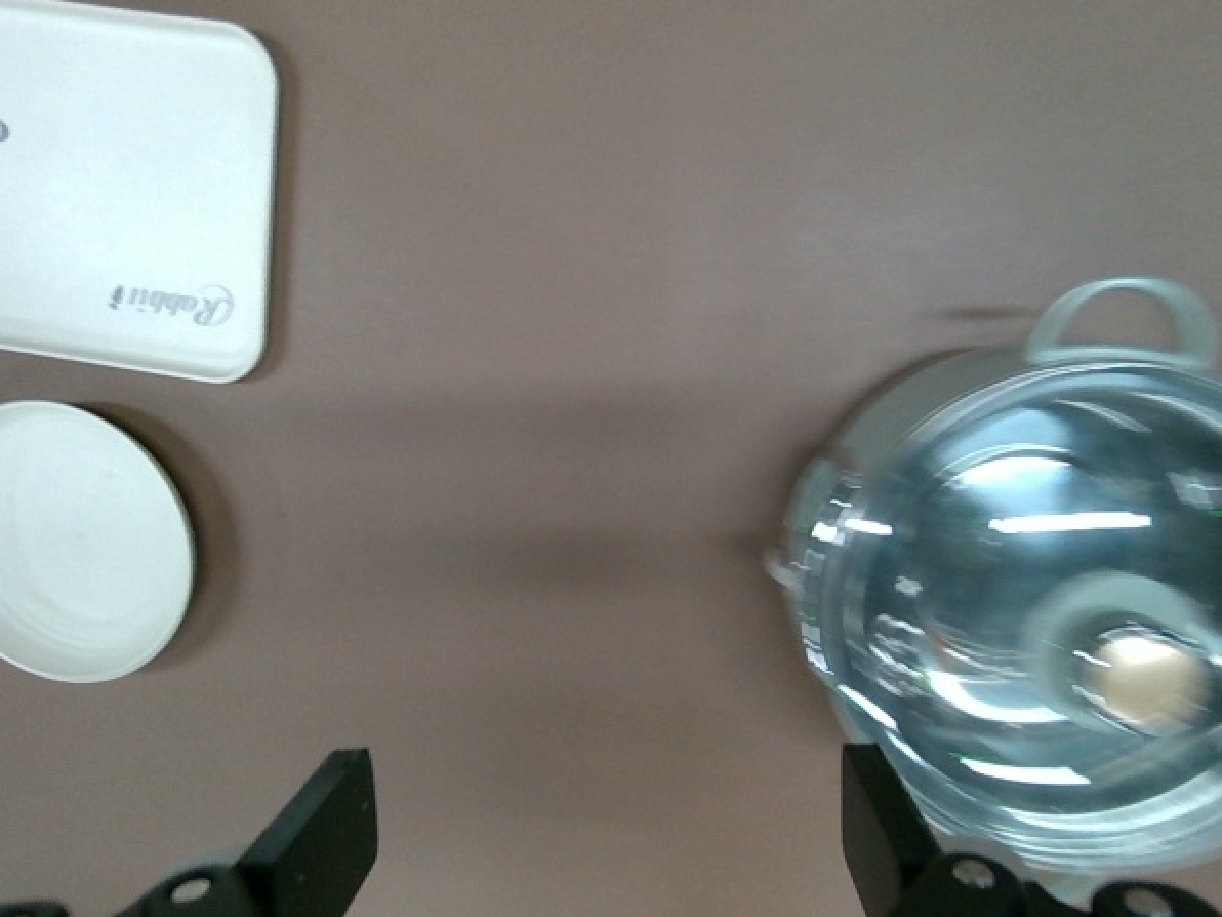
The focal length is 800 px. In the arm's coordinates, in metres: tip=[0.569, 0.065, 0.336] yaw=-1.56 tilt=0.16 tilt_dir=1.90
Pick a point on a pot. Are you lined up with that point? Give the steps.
Pot: at (1054, 614)
Spot straight below the gripper: (719, 477)
Gap right in the picture ≈ 0.151 m
Gap up in the picture ≈ -0.030 m
Picture right, in the arm's axes = (cos(yaw), sin(yaw)) = (cos(-1.56), sin(-1.56)) = (0.011, -1.000)
Picture up, in the arm's axes = (-sin(yaw), cos(yaw)) = (1.000, 0.011)
Move = gap right × picture right + gap up × picture up = 0.151 × (0.011, -1.000) + (-0.030) × (1.000, 0.011) = (-0.028, -0.151) m
Target = tip + move = (0.569, 0.065) + (-0.028, -0.151) = (0.541, -0.086) m
Distance to move = √((-0.028)² + (-0.151)²) = 0.154 m
Lined up (within 0.02 m)? 0.154 ≥ 0.02, so no
